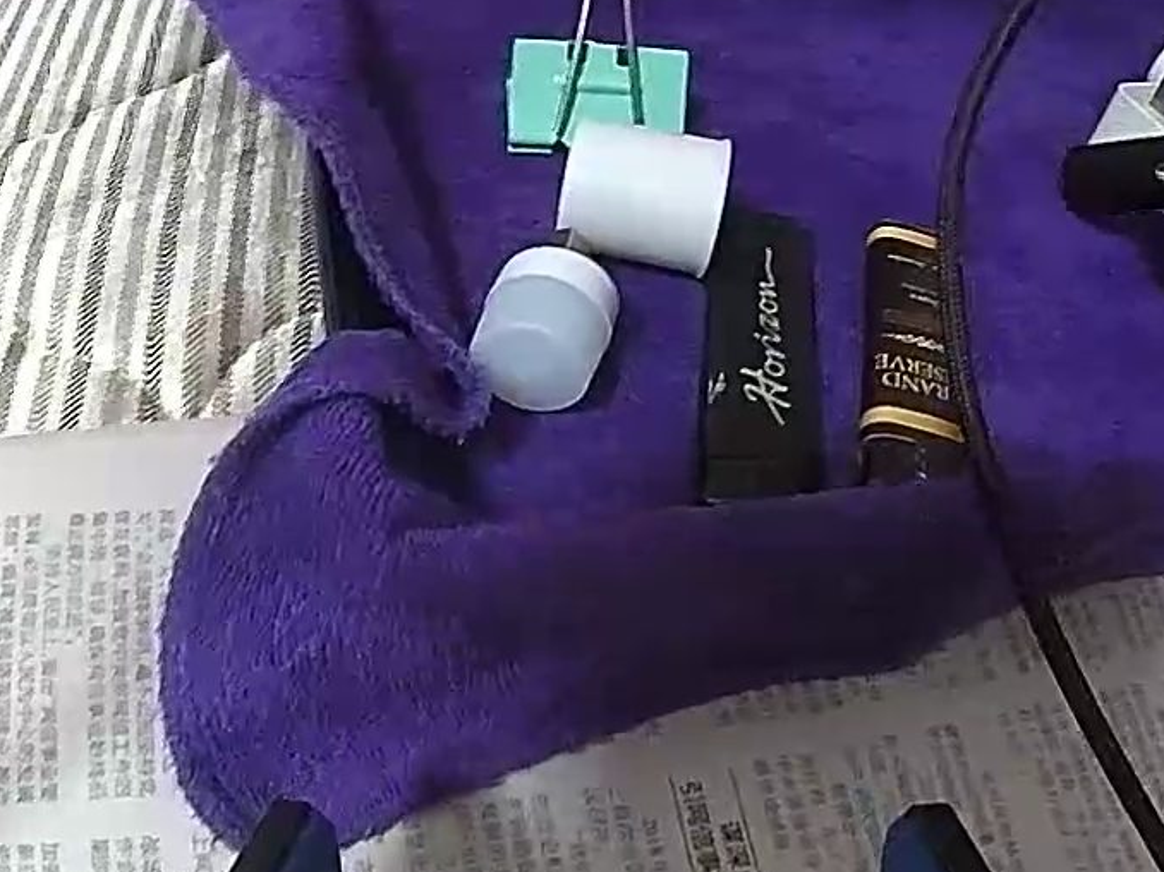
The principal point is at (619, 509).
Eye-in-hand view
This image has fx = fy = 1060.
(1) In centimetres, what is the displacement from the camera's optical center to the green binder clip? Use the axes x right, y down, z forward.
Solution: [-1.1, -10.8, 22.5]
